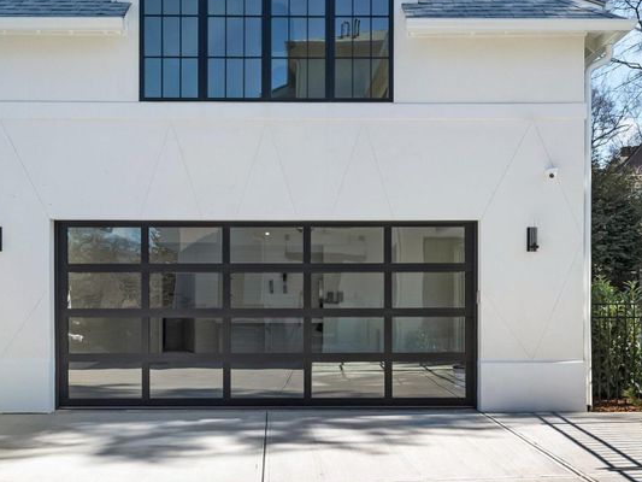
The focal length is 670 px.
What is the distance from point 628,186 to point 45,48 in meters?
16.7

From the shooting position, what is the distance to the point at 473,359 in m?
8.62

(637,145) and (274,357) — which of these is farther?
(637,145)

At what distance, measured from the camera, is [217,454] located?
21.7 feet

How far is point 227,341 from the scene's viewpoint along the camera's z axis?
336 inches

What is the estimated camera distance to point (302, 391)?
8.57 meters

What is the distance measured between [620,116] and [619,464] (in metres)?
25.8

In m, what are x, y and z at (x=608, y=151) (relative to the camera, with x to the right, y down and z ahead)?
(12.73, -3.98, 29.80)

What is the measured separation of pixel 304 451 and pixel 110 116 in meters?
4.68

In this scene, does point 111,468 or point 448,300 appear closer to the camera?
point 111,468

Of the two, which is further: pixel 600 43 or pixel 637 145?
pixel 637 145

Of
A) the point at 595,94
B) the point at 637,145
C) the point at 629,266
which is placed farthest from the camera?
the point at 637,145

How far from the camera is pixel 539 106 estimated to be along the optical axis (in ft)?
27.9

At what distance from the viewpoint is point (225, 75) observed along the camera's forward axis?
27.6 feet

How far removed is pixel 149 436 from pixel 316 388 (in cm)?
225

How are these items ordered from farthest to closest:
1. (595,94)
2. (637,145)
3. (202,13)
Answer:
(637,145) → (595,94) → (202,13)

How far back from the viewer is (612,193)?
62.2ft

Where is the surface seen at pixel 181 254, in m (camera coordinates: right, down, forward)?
(-1.79, 0.18, 8.50)

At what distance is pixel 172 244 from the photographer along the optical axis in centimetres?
850

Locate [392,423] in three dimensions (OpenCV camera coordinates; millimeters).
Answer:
(819, 2110, 7838)

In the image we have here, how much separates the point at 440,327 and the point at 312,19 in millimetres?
4274

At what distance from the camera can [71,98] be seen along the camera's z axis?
27.1 ft

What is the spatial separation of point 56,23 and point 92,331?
385 centimetres
